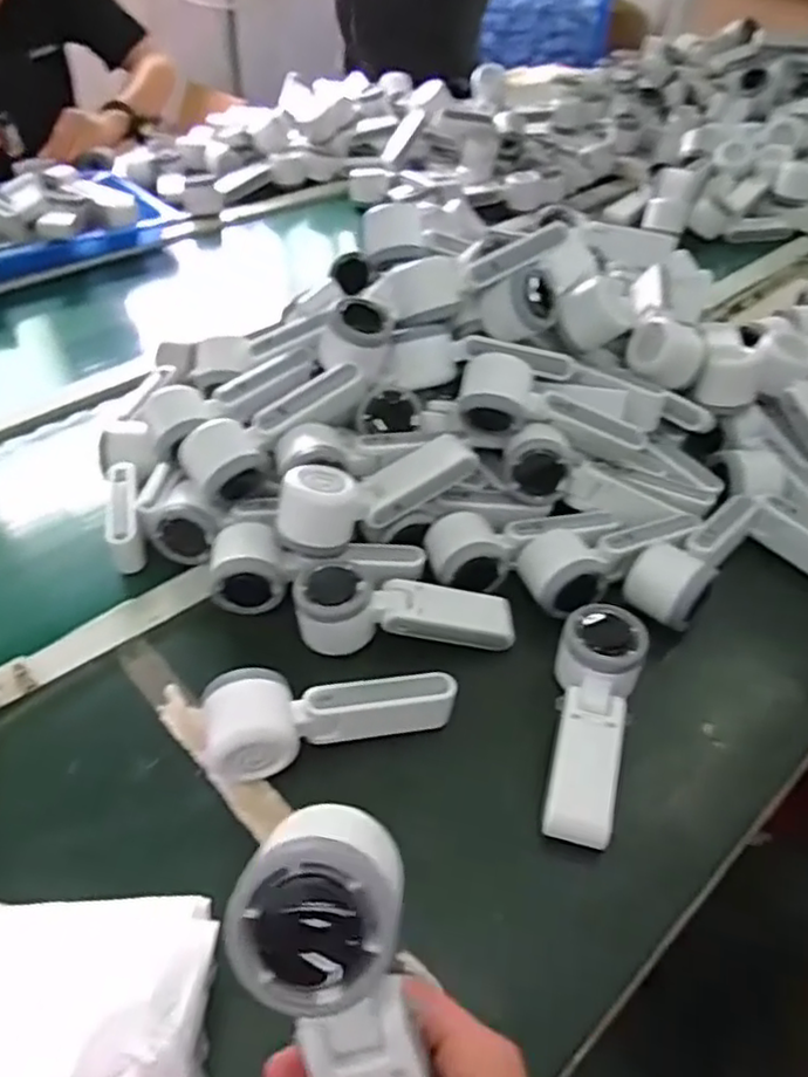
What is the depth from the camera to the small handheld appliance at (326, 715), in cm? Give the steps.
Edges: (201, 708), (453, 708)
True span parallel to the image plane ≈ 17.3 cm
Span in pixels = 453 − 201 = 252 px
Focal length ≈ 750 px
Depth = focal length × true span ÷ span in pixels = 750 × 17.3 ÷ 252 = 51.5 cm
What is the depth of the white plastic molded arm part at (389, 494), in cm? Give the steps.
Edges: (275, 515), (474, 473)
True span parallel to the image plane ≈ 16.5 cm
Span in pixels = √((474 − 275)² + (515 − 473)²) = 203 px
Depth = focal length × true span ÷ span in pixels = 750 × 16.5 ÷ 203 = 61.0 cm
